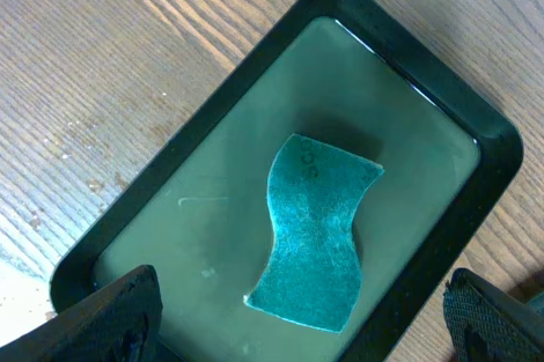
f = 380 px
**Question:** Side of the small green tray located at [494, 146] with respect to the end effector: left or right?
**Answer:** right

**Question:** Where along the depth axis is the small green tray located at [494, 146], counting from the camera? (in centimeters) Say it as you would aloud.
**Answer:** twenty-eight centimetres

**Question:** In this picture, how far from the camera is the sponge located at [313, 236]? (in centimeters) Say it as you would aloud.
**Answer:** twenty-four centimetres

